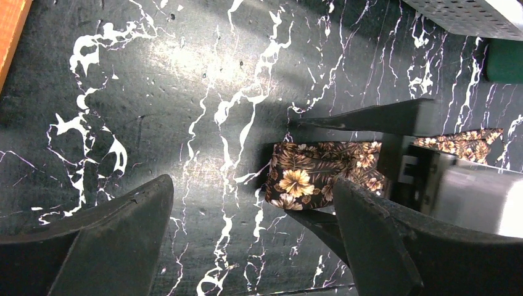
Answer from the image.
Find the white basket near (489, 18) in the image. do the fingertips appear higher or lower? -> lower
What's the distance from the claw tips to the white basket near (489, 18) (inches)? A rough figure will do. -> 11in
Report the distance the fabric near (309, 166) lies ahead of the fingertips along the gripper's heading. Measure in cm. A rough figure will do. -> 5cm
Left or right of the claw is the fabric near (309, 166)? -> right
